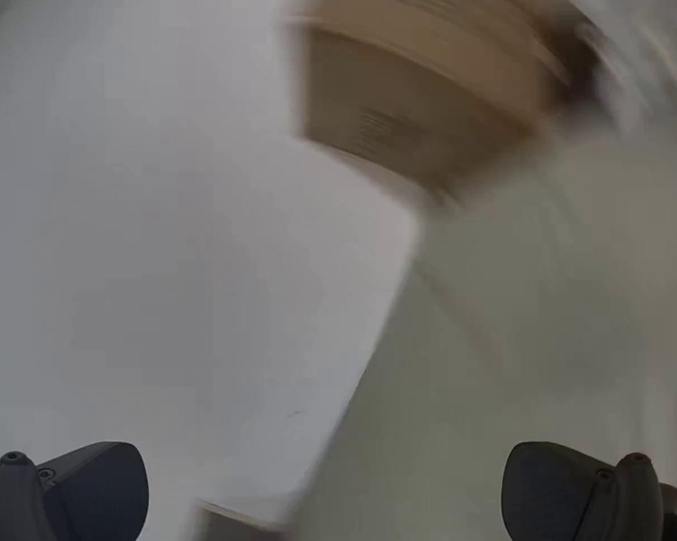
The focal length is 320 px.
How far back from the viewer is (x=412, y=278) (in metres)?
1.056

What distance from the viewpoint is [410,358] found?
81.7 centimetres

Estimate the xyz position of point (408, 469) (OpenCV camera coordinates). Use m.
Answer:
(0.150, 0.408, 0.566)

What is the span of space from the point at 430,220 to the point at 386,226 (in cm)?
15.5

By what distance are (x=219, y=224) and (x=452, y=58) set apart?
0.850 meters

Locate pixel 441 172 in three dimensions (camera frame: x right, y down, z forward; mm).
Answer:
(319, -305, 934)

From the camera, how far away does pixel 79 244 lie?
0.966m

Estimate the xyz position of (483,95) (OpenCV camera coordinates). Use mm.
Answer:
(253, -309, 474)

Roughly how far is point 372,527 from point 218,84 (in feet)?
4.579

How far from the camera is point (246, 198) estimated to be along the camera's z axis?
1028 mm

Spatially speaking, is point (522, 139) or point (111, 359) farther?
point (111, 359)

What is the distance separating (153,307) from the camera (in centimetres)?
102.2

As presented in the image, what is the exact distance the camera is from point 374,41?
0.441 m

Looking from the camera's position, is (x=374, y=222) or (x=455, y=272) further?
(x=374, y=222)

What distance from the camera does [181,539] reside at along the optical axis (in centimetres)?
110.3

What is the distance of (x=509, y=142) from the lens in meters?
0.574

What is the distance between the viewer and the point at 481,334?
22.25 inches

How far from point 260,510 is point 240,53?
1.879 m

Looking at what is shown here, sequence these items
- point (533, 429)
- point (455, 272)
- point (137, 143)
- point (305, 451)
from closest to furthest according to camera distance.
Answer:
point (533, 429), point (455, 272), point (137, 143), point (305, 451)

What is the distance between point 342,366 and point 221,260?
562 mm

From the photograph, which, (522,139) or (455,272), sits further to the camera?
(455,272)

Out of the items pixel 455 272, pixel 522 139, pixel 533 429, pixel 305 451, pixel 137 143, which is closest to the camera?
pixel 533 429

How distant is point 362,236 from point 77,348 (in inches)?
48.48
